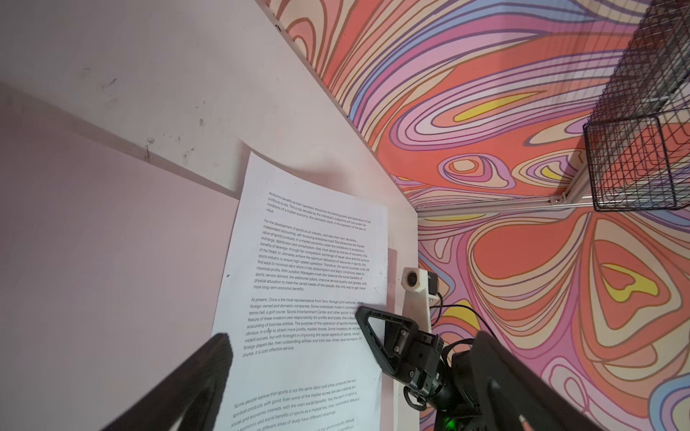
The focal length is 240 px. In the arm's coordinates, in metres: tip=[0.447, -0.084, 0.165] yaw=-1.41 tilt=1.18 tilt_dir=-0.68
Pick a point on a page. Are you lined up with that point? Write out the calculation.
Page: pixel (307, 253)
Where the gripper would land if lowered vertically: (150, 315)
Offset right in the image ≈ 0.148 m
Offset up in the image ≈ 0.043 m
Image right, in the arm's axes = (cos(yaw), sin(yaw)) = (cos(-1.41), sin(-1.41)) = (0.160, -0.987)
Image up, in the arm's axes = (-sin(yaw), cos(yaw)) = (0.987, 0.160)
Move = offset right × image right + offset up × image up = 0.148 × (0.160, -0.987) + 0.043 × (0.987, 0.160) = (0.066, -0.139) m
Target = tip + move = (0.447, -0.084) + (0.066, -0.139) = (0.513, -0.223) m
Length of the move = √(0.066² + (-0.139)²) = 0.154 m
Lined up (within 0.02 m)? 0.154 ≥ 0.02, so no
